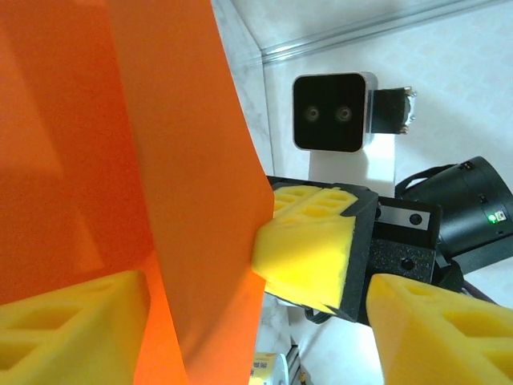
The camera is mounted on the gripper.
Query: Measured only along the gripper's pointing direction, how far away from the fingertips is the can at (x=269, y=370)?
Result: 14.7 cm
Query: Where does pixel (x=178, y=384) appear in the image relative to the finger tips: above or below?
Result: below
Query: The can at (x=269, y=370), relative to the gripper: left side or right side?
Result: right
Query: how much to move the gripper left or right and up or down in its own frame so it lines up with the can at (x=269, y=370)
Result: right: 1.3 cm, then down: 29.3 cm
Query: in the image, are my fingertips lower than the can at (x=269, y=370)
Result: no
